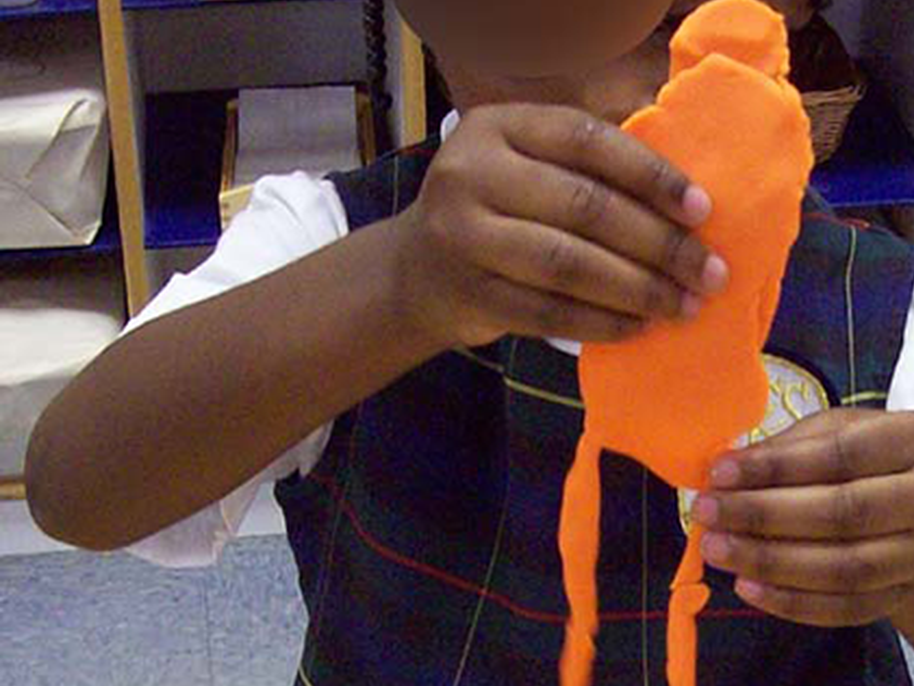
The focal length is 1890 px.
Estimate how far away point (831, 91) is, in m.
2.041
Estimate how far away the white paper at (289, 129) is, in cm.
203.3
